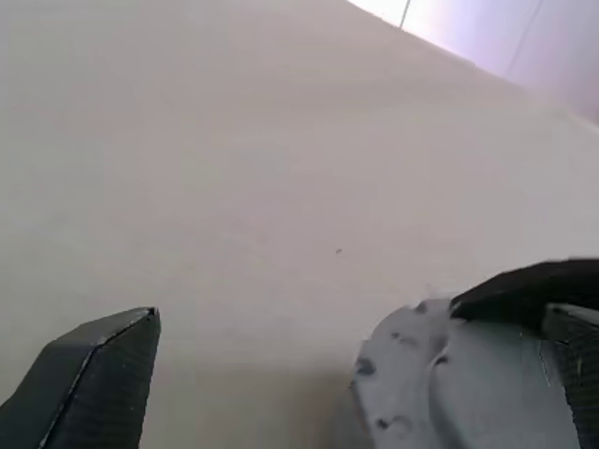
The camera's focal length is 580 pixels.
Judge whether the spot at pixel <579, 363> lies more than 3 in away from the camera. Yes
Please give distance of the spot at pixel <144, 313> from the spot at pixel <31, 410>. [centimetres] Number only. 3.4
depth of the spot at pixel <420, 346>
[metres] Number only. 0.165
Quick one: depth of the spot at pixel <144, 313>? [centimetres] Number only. 9.5
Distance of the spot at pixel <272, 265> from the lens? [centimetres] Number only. 22.8
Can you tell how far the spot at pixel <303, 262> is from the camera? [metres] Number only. 0.235
